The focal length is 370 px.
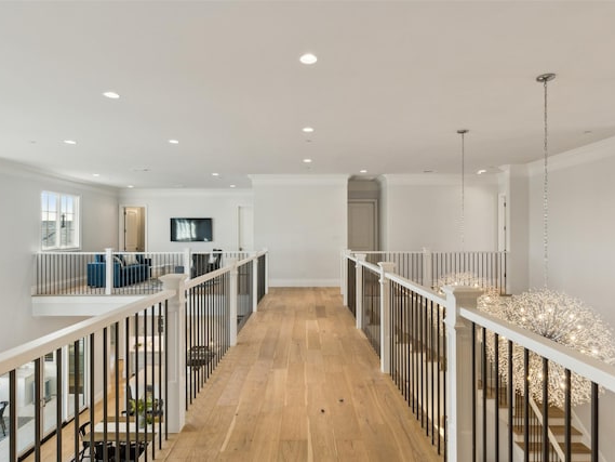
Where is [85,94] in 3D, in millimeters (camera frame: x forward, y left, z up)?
(3616, 2192, 1346)

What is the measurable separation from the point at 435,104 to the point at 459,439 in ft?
10.8

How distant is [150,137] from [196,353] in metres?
3.56

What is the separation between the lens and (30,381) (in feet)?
25.3

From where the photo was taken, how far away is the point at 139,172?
8.36 m

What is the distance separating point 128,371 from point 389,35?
8.92 feet

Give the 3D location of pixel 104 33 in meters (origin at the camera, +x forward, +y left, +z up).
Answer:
(2.52, 1.40, 1.36)

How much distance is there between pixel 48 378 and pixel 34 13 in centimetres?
878

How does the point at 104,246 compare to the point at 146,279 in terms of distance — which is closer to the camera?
the point at 146,279

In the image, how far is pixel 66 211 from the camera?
30.4 feet

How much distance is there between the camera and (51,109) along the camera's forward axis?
4.04 meters

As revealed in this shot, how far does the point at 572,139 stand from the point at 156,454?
6550 mm

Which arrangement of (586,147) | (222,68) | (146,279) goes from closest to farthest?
1. (222,68)
2. (586,147)
3. (146,279)

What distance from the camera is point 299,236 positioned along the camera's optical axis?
30.1 feet

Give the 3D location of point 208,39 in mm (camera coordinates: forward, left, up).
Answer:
(2637, 713, 1369)

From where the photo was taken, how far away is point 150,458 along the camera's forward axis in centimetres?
211

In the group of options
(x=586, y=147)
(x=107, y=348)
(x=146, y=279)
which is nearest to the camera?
(x=107, y=348)

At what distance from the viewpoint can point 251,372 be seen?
10.9ft

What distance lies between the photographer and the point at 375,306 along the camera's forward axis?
18.0 ft

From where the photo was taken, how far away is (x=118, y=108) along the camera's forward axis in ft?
13.3

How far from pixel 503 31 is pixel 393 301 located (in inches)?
85.5

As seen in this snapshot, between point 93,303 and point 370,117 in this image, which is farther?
point 93,303

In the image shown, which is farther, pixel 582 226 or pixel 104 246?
pixel 104 246
